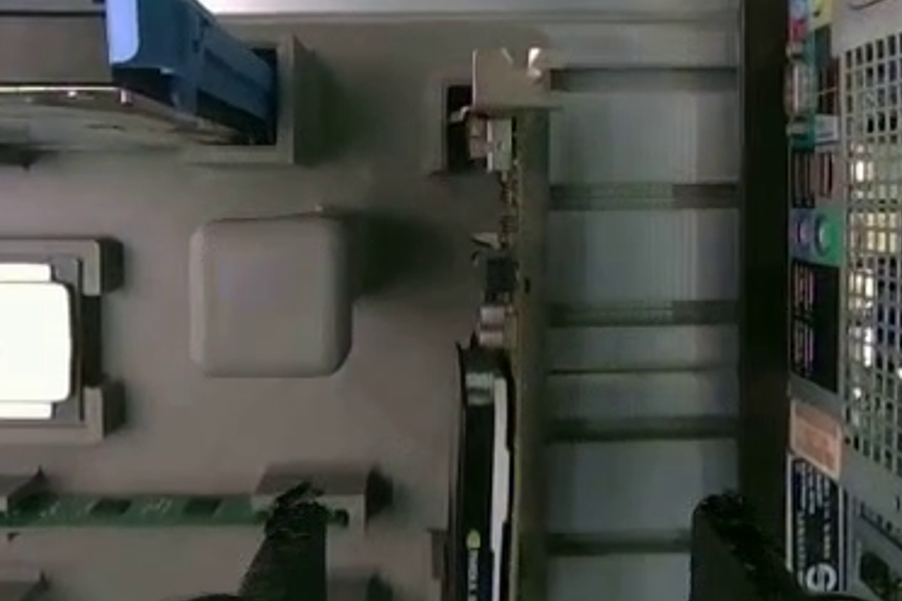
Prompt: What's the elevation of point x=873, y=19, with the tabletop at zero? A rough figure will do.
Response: It's 3 inches up.

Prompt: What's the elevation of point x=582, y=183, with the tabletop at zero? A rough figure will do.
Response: It's 0 inches up.

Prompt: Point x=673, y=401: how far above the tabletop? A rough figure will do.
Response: It's 0 inches up.

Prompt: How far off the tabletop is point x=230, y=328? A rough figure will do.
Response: Its height is 6 inches.

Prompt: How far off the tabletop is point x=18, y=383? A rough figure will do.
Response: It's 1 inch up.

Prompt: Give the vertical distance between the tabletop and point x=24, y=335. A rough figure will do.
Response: It's 1 inch up.

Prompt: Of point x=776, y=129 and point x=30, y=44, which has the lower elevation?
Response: It's point x=776, y=129.

